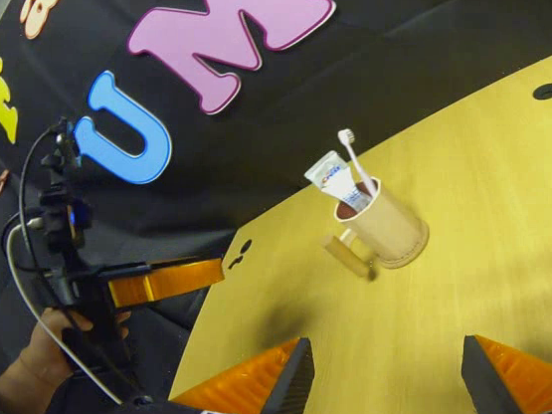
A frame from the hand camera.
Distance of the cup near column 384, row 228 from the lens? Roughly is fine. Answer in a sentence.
That's 382 millimeters.

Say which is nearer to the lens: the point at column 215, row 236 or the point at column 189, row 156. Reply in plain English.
The point at column 189, row 156, by the look of it.

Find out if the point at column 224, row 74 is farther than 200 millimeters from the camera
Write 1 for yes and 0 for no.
1

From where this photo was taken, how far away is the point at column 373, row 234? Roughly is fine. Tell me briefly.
389 millimeters.

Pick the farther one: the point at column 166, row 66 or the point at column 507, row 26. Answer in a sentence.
The point at column 166, row 66 is further.

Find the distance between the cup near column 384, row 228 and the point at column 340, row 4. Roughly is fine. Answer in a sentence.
I get 451 millimeters.

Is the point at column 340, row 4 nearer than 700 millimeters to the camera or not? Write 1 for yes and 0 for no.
1

